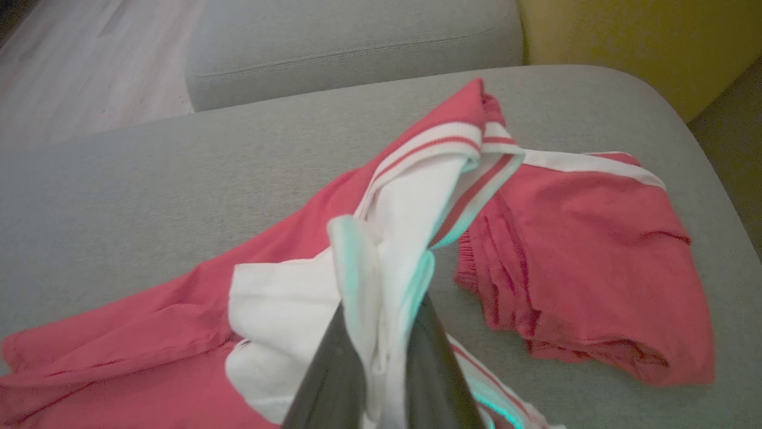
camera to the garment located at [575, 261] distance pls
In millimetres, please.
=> approx. 167 millimetres
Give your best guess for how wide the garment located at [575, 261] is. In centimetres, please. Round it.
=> approx. 14 centimetres
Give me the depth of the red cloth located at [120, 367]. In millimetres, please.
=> approx. 205 millimetres
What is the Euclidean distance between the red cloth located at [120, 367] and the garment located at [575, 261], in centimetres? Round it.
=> approx. 31 centimetres
